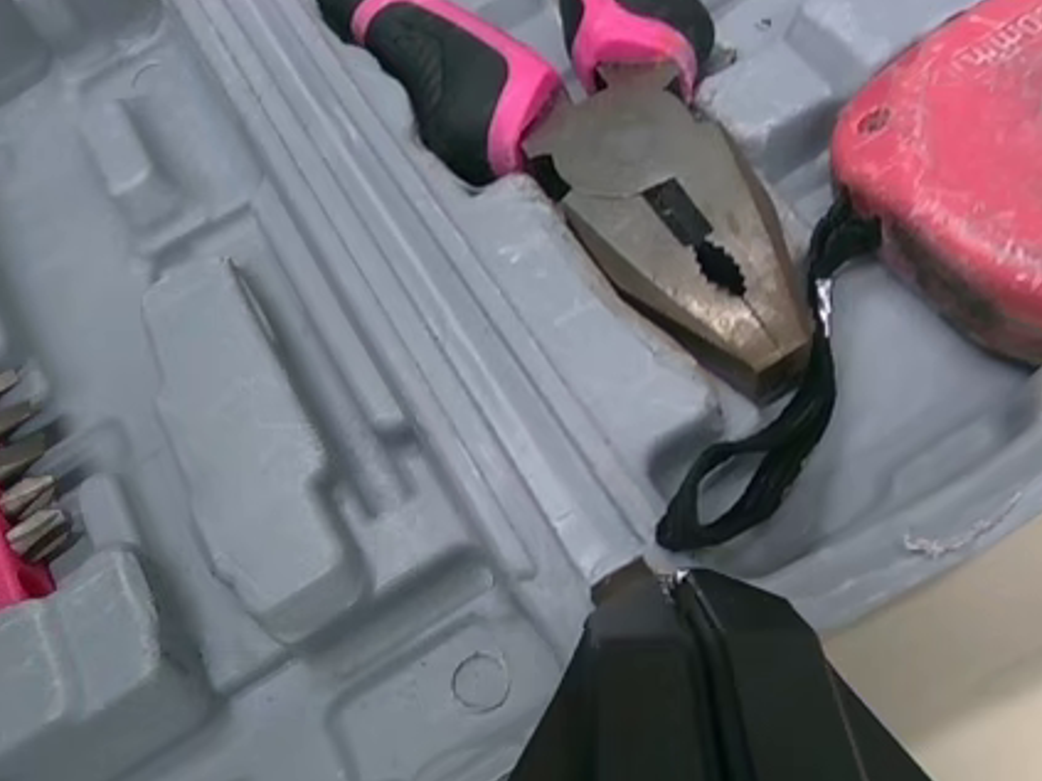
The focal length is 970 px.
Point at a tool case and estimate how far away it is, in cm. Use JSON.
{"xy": [365, 417], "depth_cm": 13.4}
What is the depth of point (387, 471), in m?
0.132
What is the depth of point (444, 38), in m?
0.154
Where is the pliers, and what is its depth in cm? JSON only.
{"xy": [661, 195], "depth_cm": 13.8}
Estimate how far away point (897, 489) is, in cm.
12.8
